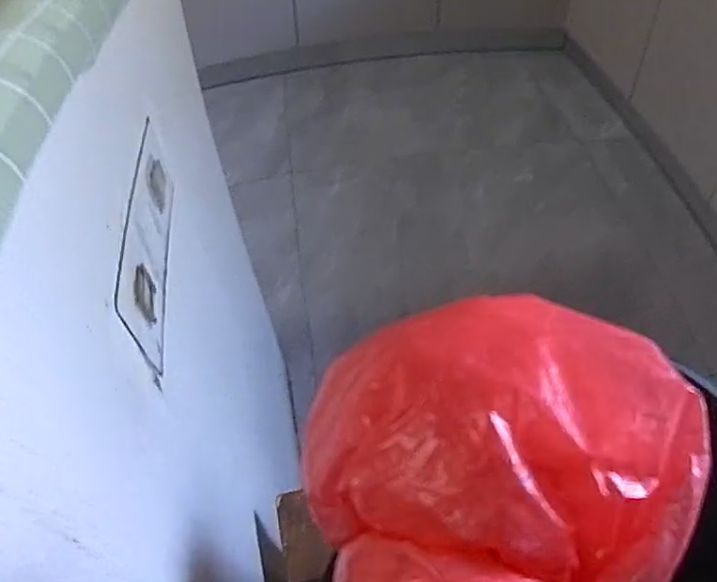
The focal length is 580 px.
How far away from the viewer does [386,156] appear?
4.913ft

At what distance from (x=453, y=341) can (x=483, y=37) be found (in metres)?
1.94

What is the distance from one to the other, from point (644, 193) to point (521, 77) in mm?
613

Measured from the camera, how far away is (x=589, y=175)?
141.1cm

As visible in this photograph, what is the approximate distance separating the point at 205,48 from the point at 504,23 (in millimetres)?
965

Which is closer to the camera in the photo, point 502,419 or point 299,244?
point 502,419

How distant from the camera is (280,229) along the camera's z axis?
1359mm

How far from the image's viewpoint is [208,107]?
172.2 cm

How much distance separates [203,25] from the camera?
5.383 feet

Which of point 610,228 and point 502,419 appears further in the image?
point 610,228

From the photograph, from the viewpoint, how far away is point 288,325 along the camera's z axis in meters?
1.18

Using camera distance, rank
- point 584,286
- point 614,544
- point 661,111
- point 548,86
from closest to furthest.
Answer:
point 614,544, point 584,286, point 661,111, point 548,86

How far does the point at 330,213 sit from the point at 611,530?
1.32 m

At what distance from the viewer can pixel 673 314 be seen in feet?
3.67

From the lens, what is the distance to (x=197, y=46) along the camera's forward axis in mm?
1695

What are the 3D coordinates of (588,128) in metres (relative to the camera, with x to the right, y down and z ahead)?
(0.642, -0.495, 1.540)

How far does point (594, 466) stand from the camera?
0.278ft

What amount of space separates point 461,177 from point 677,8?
0.71 metres

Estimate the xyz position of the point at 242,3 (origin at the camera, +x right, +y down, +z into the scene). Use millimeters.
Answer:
(-386, -888, 1603)

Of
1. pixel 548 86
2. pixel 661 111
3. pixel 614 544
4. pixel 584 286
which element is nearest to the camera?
pixel 614 544

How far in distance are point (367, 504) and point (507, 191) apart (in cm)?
136.9

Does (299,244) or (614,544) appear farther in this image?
(299,244)

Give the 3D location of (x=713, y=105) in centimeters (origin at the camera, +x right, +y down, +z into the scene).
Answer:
(78.9, -47.2, 111.3)
